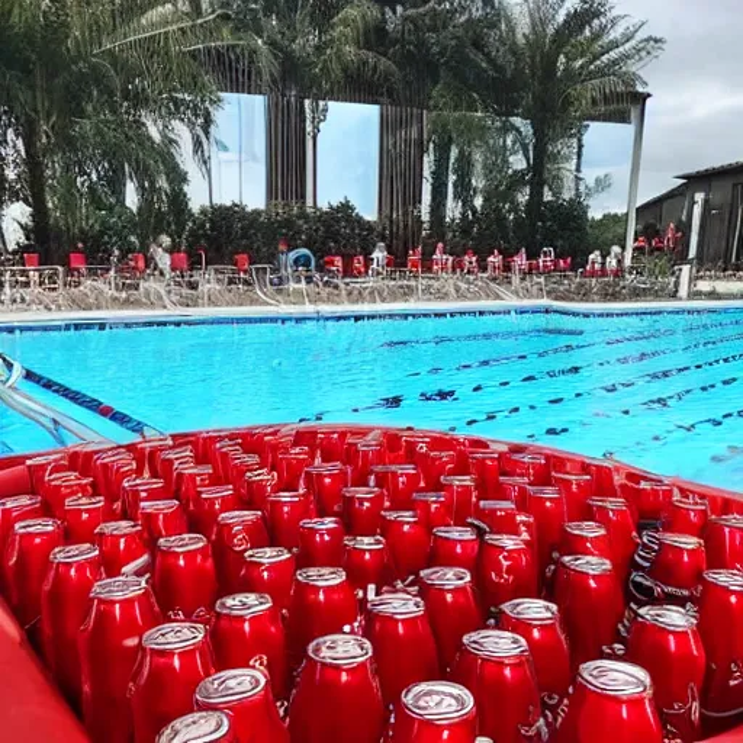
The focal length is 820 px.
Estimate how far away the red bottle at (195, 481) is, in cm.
168.8
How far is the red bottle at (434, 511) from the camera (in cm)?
149.1
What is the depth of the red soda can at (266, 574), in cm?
114.5
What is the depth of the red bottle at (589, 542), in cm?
131.0
